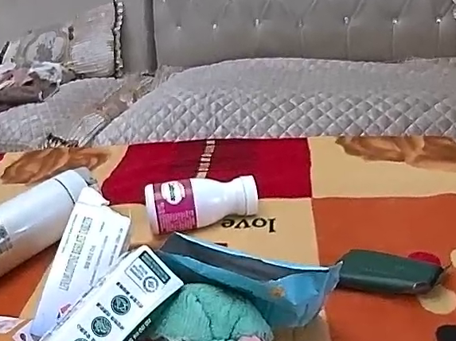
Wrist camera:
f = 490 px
1. Which way should the wrist shift in the image, right or left, to go from hovering above the pink-labelled white bottle at (180, 205) to hovering above the light blue foil packet at (290, 295)?
Right.
2. Cutting away the image from the top down, is the pink-labelled white bottle at (180, 205) gone before the light blue foil packet at (290, 295)?
Yes.
3. Towing the pink-labelled white bottle at (180, 205) and the light blue foil packet at (290, 295) away from the lens together, is the pink-labelled white bottle at (180, 205) the trailing one?
No.
4. If the light blue foil packet at (290, 295) were moved halfway toward the pink-labelled white bottle at (180, 205), would it then be right of the pink-labelled white bottle at (180, 205) in the camera's view?
Yes.
5. Considering only the light blue foil packet at (290, 295) and the pink-labelled white bottle at (180, 205), is the pink-labelled white bottle at (180, 205) in the foreground or the background?
The background.
